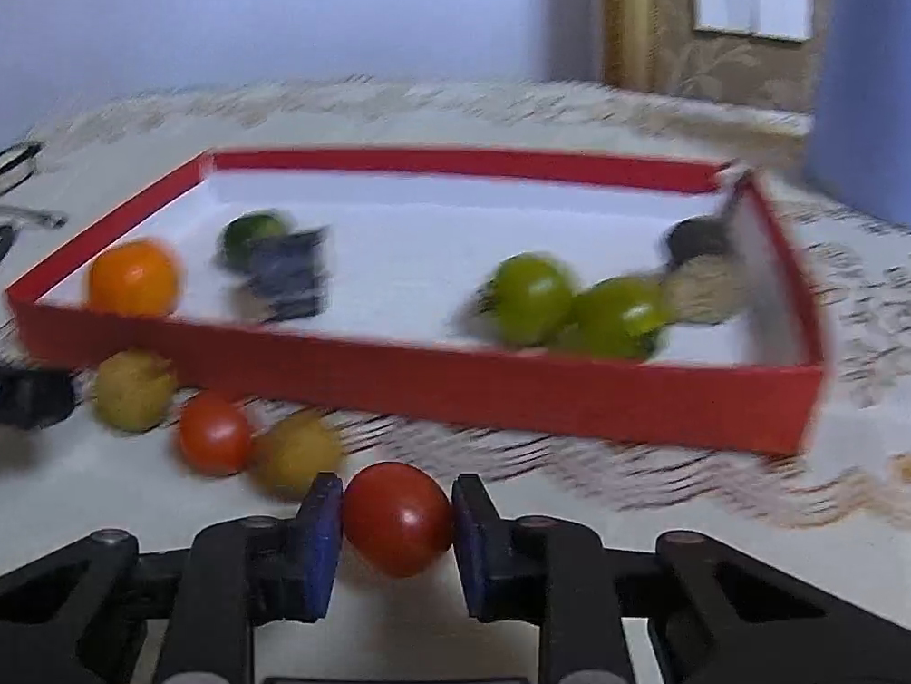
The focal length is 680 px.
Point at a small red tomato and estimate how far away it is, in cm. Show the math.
Position in the image: (395, 507)
Opposite edges: (358, 551), (434, 482)
Apparent span = √((434 - 358)² + (551 - 482)²) = 103 px
True span ≈ 2.0 cm
Distance from the camera = focal length · true span / apparent span = 680 · 2.0 / 103 = 13.2 cm
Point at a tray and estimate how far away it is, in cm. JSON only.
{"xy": [421, 224], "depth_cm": 35.6}
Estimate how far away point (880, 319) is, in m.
0.252
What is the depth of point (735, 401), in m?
0.183
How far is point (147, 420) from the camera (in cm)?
22.1
